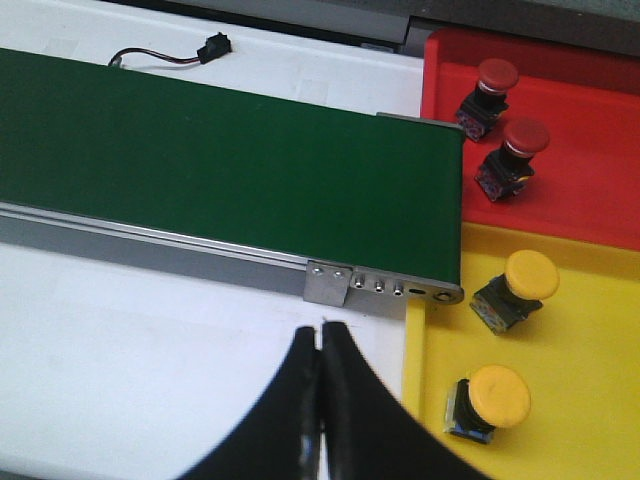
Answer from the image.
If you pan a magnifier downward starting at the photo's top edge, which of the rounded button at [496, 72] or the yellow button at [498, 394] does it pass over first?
The rounded button
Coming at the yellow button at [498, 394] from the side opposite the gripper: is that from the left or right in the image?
Right
